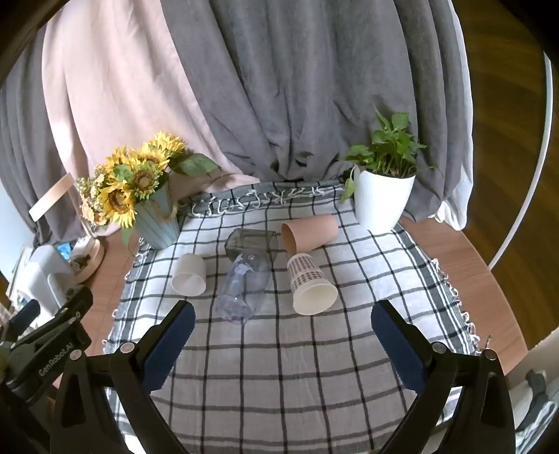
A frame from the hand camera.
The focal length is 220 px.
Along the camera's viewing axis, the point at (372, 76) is 13.4 inches out.
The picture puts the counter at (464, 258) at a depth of 15.1 inches.
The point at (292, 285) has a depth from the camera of 13.5 inches.
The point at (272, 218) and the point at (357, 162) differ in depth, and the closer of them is the point at (357, 162).
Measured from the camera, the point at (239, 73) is 14.5 inches away.
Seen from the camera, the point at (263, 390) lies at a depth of 10.0 inches.
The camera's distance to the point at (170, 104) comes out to 15.3 inches.
